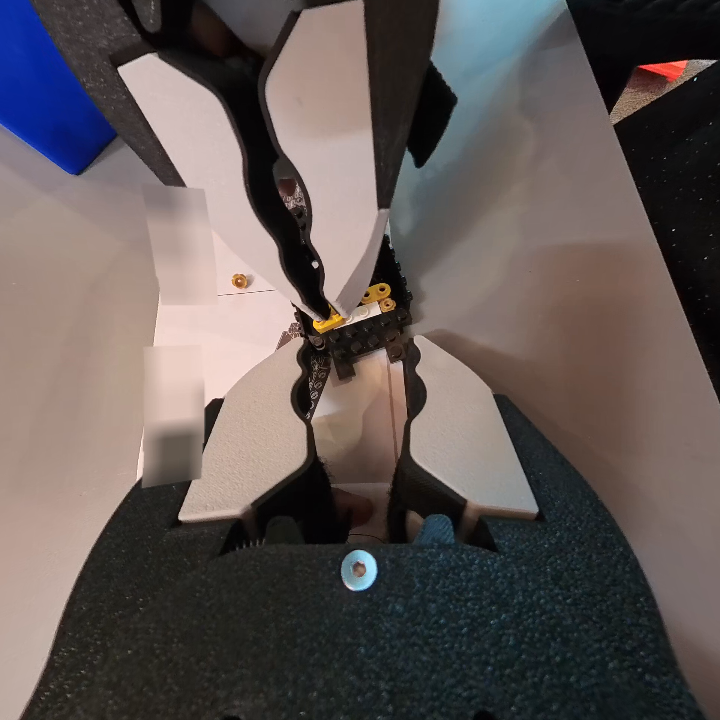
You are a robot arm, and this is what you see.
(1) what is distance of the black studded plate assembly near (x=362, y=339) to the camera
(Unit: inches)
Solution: It's 5.6in away.
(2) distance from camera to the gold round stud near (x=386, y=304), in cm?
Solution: Approximately 14.5cm.
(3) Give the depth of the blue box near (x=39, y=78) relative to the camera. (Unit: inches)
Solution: Roughly 6.3in from the viewpoint.
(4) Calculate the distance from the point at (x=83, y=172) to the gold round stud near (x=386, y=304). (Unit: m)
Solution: Around 0.223m, point to point.
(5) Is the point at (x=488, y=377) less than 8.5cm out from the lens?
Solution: Nope.
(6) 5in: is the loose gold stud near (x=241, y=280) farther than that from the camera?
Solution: Yep.
